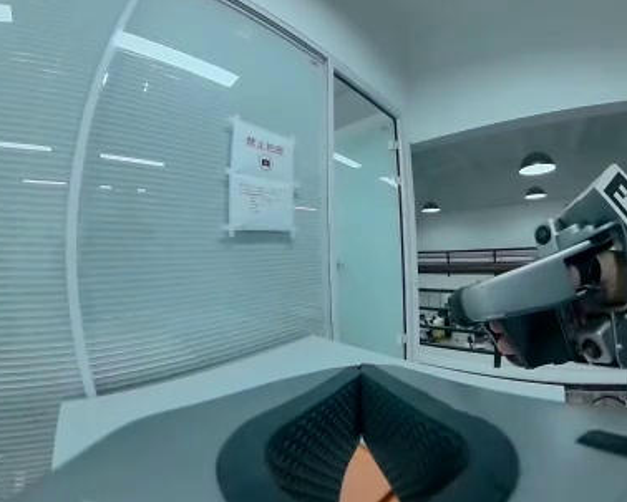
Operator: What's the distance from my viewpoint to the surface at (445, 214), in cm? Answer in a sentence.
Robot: Relative to the camera, the surface at (445, 214) sits at a depth of 526.2 cm.
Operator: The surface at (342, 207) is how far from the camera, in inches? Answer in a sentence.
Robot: The surface at (342, 207) is at a depth of 58.7 in.
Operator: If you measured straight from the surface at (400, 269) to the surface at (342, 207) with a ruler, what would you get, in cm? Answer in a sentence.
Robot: The distance separating the surface at (400, 269) and the surface at (342, 207) is roughly 83.4 cm.
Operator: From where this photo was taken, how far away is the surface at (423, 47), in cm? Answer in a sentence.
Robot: The surface at (423, 47) sits 189.6 cm from the camera.
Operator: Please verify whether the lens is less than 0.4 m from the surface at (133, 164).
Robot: Nope.
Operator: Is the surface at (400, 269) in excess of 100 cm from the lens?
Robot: Yep.
